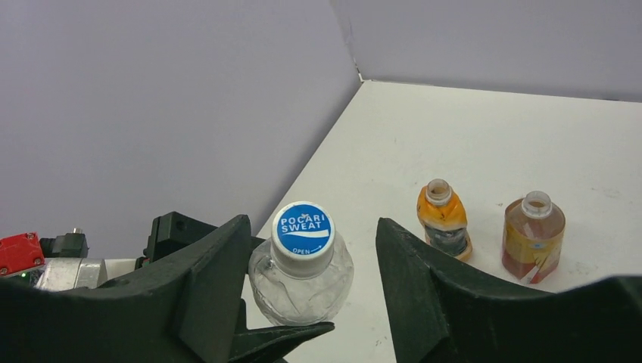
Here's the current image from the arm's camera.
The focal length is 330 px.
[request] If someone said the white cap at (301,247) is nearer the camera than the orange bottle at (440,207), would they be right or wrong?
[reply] right
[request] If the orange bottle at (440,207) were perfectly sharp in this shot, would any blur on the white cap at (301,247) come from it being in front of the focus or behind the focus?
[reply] in front of the focus
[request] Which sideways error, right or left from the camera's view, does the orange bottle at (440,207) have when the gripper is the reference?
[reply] right
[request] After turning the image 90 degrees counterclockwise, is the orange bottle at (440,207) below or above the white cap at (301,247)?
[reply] above
